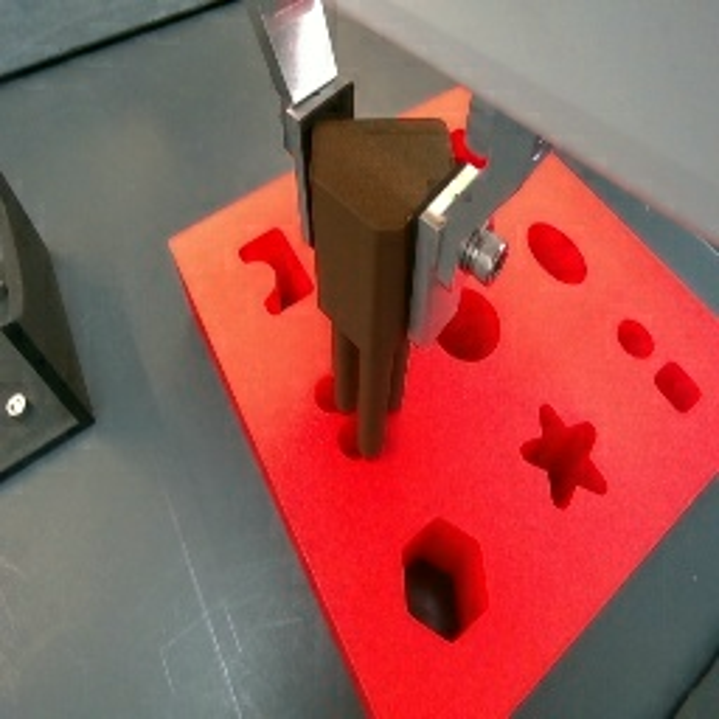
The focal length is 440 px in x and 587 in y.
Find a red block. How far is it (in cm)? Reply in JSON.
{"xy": [512, 526], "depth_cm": 18.1}
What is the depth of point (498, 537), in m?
0.18
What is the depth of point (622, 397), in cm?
20.8
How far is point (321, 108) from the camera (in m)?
0.13
